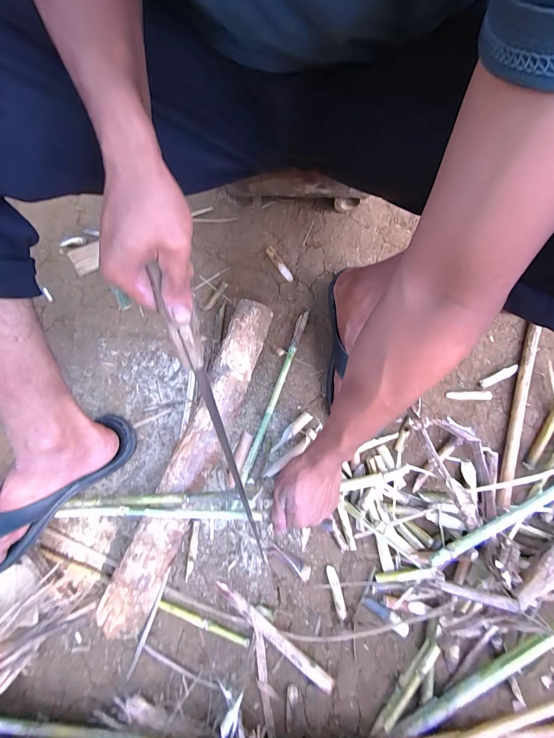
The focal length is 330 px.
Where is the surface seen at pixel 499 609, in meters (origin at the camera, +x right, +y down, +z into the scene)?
(0.269, 0.290, 0.394)

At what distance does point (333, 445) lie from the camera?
0.363 meters

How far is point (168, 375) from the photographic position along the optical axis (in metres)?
0.554

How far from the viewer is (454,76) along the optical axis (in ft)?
0.912

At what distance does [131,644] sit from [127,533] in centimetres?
14.8

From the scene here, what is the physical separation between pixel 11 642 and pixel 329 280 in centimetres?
73.1

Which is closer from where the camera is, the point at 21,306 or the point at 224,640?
the point at 21,306

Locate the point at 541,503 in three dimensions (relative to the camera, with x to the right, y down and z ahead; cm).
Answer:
(37.3, 19.0, 46.0)

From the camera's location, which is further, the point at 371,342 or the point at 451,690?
the point at 451,690

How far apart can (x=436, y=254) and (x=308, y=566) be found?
455 millimetres

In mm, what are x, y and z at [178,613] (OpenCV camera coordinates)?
(-143, 353, 471)

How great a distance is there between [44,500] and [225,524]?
9.93 inches

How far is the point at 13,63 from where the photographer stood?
0.273 metres

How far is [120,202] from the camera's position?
0.231 meters

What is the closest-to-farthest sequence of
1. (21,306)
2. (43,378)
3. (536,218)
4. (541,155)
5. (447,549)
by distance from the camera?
(541,155), (536,218), (21,306), (43,378), (447,549)

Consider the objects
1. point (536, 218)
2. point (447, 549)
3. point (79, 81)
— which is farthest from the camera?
point (447, 549)

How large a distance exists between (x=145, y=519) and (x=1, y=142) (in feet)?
1.468

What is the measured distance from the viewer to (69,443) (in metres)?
0.441

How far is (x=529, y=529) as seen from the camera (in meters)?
0.499

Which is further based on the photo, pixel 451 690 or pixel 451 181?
pixel 451 690

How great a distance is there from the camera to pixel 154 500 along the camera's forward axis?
17.76 inches

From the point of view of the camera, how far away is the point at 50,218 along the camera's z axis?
63.8cm

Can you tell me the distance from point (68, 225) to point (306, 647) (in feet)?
2.739
